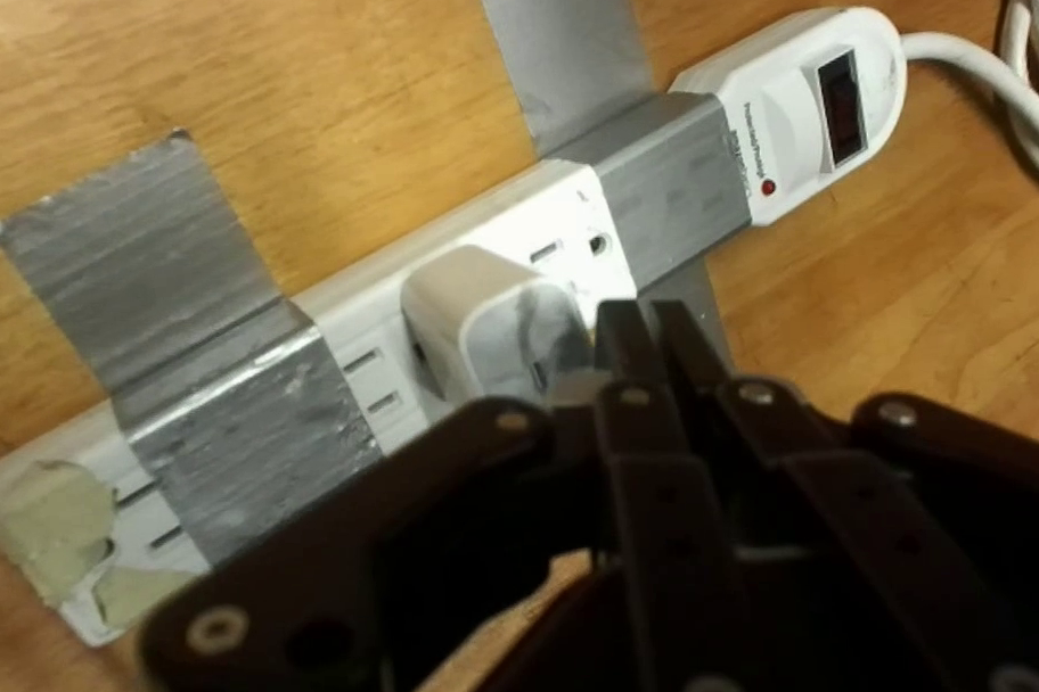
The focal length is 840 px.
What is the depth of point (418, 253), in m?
0.212
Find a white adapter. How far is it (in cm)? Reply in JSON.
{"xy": [808, 82], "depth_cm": 25.2}
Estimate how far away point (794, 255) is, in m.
0.311
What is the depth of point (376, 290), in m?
0.203
